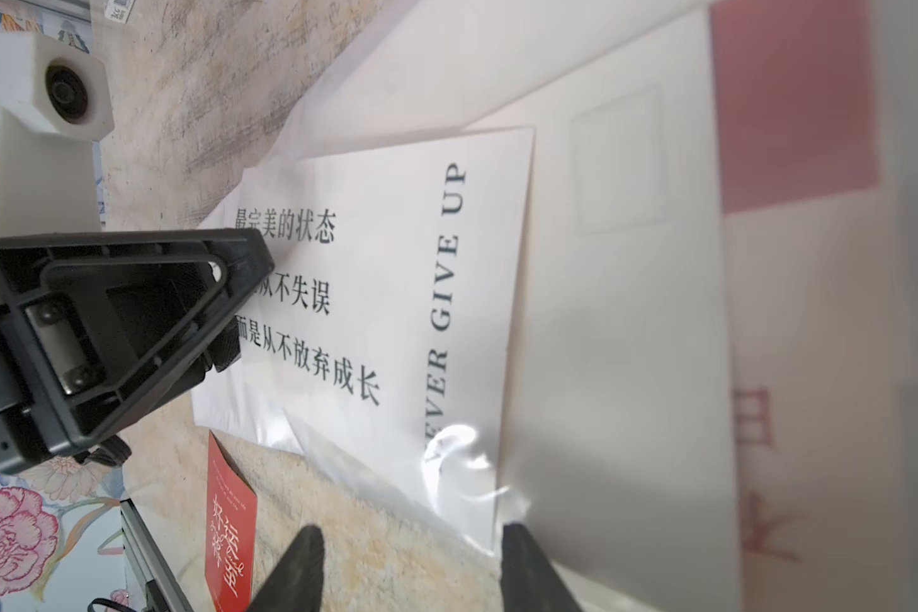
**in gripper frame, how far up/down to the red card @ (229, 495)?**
16.6 cm down

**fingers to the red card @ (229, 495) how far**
27.0 cm

